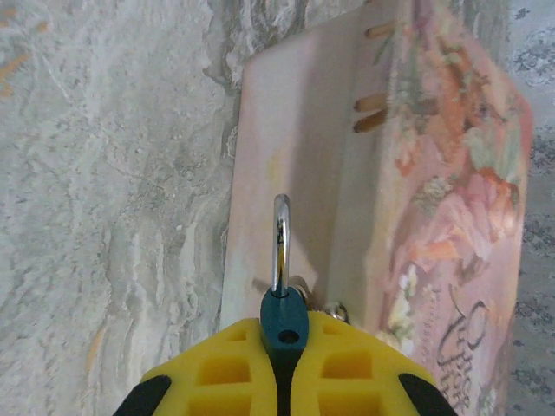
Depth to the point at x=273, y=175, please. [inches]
approx. 5.7 inches

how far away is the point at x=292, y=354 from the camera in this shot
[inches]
approx. 2.8 inches

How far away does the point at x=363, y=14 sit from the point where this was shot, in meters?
approx. 0.113 meters

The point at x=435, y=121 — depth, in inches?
approx. 5.0 inches

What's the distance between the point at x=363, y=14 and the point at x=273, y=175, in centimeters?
approx. 6.8 centimeters

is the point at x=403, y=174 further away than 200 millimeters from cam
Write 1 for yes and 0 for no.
0

